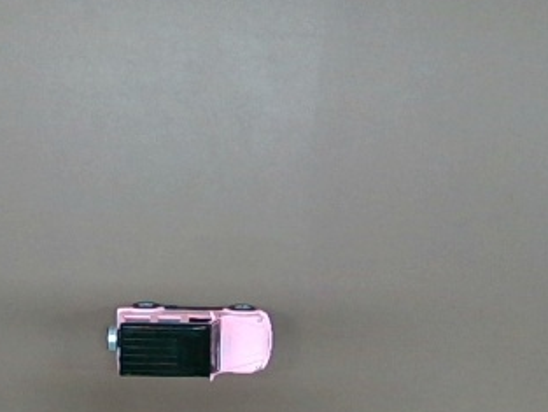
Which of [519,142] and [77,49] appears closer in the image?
[77,49]

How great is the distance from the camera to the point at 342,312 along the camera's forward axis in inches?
22.79

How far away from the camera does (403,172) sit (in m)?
0.577

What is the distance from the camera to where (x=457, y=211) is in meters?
0.585

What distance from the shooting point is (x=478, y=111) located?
22.92 inches

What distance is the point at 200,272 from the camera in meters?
0.562

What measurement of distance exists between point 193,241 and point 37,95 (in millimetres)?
175

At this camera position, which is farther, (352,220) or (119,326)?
(352,220)

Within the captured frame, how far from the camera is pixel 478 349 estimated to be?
595 mm

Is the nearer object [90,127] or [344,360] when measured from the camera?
[90,127]

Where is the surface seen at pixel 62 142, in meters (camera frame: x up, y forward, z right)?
(0.052, 0.540, -0.174)

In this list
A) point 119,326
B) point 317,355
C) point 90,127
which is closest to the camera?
point 119,326

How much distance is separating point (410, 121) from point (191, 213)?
0.636 ft

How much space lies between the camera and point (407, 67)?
572mm

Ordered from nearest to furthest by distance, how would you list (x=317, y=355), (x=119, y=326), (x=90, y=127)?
(x=119, y=326) → (x=90, y=127) → (x=317, y=355)

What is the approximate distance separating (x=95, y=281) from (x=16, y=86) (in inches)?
6.78

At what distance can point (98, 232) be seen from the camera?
1.801 feet

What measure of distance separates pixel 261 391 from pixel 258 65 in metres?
0.271

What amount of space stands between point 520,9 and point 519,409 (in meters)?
0.332

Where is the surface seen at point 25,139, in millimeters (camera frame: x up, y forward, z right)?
(55, 536, -204)

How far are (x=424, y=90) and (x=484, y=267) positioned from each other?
15.5 cm

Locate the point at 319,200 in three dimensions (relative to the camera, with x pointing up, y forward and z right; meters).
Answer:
(0.004, 0.570, 0.036)

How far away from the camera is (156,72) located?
0.546 meters
